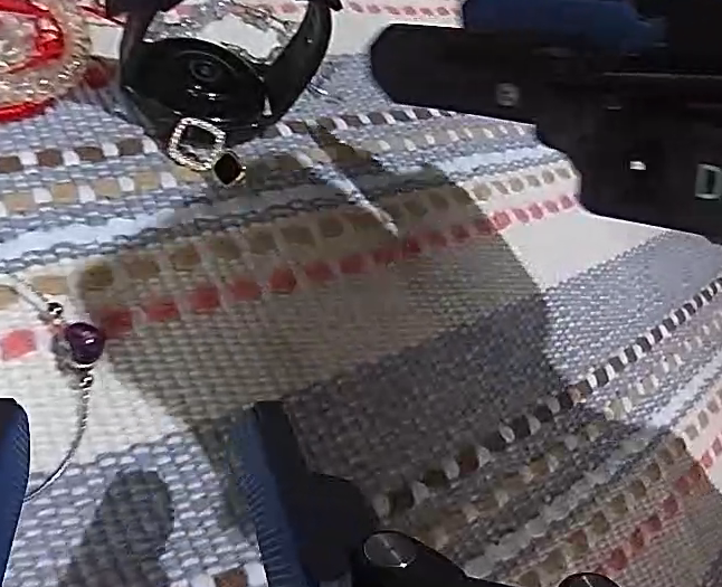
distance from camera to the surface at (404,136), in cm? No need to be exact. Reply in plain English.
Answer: Somewhere near 26 centimetres.
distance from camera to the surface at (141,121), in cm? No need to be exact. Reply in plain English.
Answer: Somewhere near 20 centimetres.
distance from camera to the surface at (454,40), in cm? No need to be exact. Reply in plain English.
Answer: Somewhere near 15 centimetres.
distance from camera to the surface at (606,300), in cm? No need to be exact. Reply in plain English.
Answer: Somewhere near 27 centimetres.
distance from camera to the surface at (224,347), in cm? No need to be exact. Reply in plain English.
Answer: Somewhere near 17 centimetres.
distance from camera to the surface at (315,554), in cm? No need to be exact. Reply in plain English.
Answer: Somewhere near 8 centimetres.
